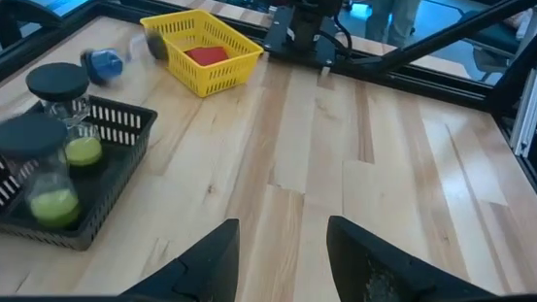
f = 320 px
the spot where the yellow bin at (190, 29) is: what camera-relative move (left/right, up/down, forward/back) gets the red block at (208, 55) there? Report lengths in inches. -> 1.4 in left, 2.4 in up, 1.7 in forward
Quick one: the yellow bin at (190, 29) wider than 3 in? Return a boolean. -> true
